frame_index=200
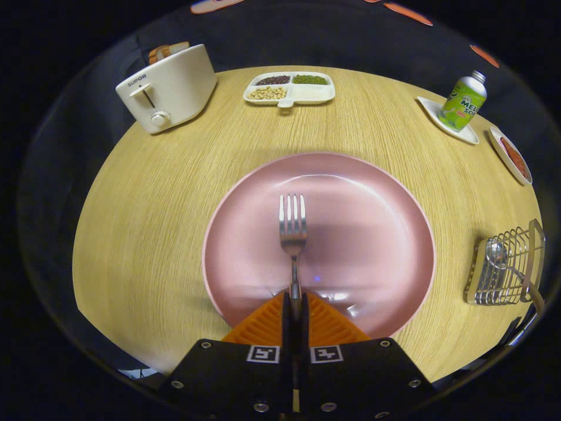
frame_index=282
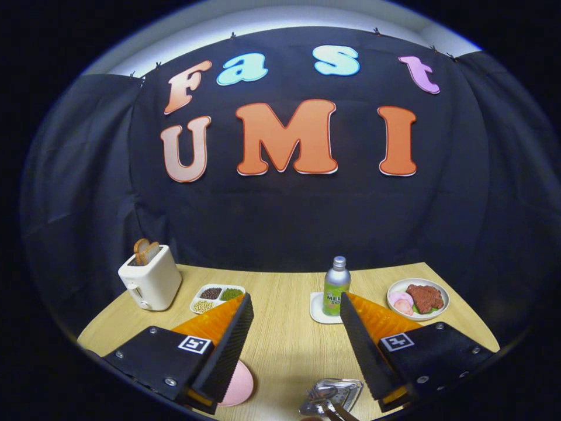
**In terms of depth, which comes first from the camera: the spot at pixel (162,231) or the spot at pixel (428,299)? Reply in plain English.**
The spot at pixel (428,299), by the look of it.

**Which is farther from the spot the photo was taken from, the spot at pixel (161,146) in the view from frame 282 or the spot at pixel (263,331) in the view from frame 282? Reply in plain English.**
The spot at pixel (161,146) in the view from frame 282 is further away.

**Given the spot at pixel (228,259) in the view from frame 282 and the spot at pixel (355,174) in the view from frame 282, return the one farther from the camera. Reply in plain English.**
It's the spot at pixel (228,259) in the view from frame 282.

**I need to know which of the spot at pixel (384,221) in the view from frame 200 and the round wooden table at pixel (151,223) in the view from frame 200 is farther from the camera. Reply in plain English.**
It's the round wooden table at pixel (151,223) in the view from frame 200.

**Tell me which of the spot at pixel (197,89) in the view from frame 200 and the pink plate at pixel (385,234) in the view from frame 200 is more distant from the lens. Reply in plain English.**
The spot at pixel (197,89) in the view from frame 200 is the more distant one.

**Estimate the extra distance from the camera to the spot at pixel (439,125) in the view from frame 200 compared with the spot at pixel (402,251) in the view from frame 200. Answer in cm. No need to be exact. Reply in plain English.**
By about 8cm.

